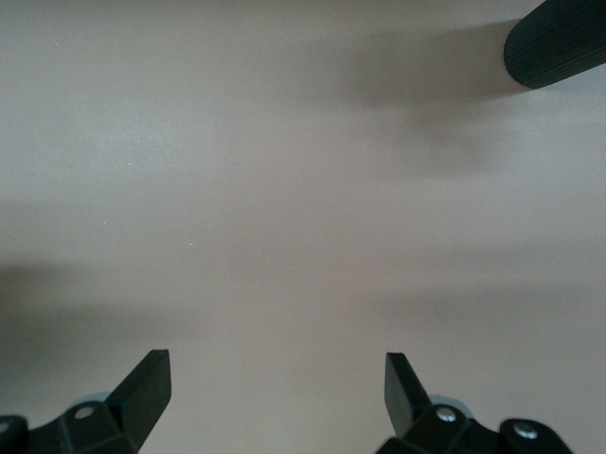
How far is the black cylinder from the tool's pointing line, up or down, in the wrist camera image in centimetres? up by 22.8 centimeters
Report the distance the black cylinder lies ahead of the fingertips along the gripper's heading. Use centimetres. 24.2 centimeters
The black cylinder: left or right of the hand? right
